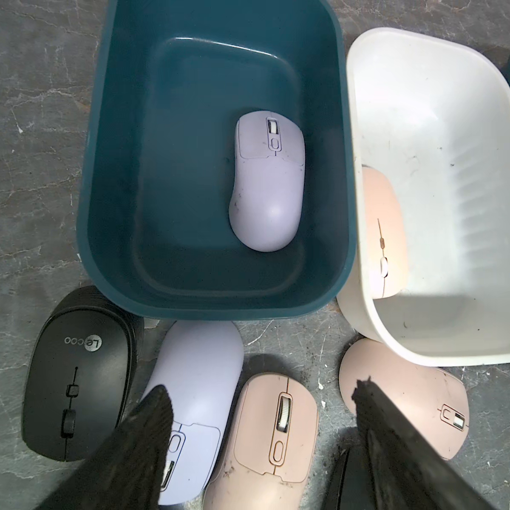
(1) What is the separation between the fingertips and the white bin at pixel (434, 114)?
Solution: 12.6in
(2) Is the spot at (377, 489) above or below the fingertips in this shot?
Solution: below
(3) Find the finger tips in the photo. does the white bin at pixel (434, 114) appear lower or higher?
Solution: higher
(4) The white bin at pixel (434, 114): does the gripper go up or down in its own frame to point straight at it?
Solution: up
